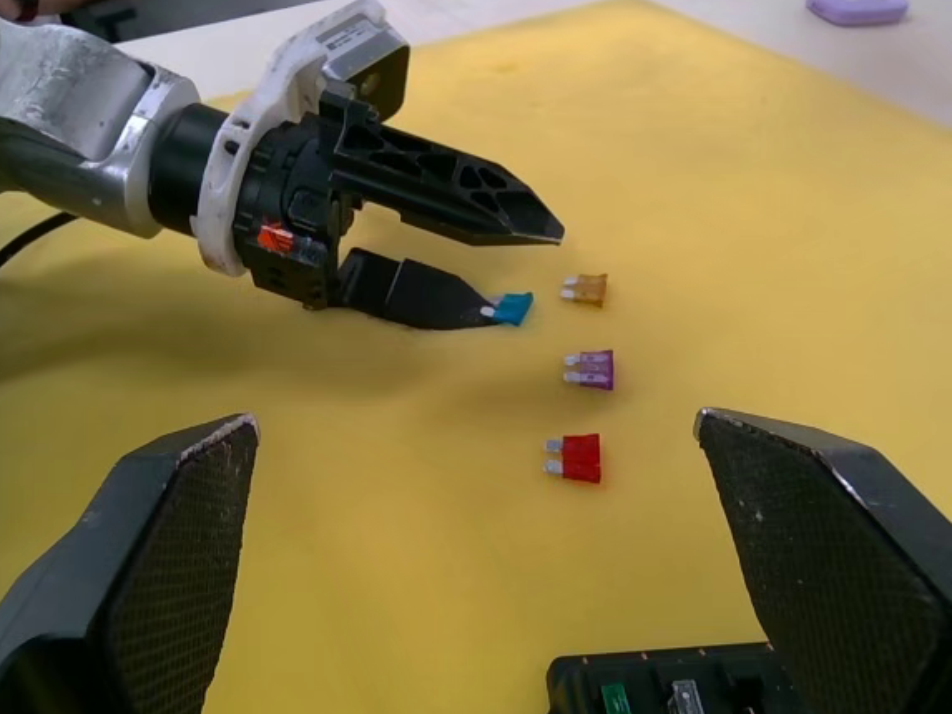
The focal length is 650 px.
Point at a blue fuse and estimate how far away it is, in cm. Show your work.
Pixel: (510, 309)
Opposite edges: (482, 312), (529, 309)
Span in pixels = √((529 - 482)² + (312 - 309)²) = 47 px
Actual span ≈ 2.0 cm
Depth = focal length · actual span / span in pixels = 650 · 2.0 / 47 = 27.7 cm
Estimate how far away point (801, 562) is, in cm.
7.7
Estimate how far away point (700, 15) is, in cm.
51.8
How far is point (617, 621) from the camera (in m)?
0.189
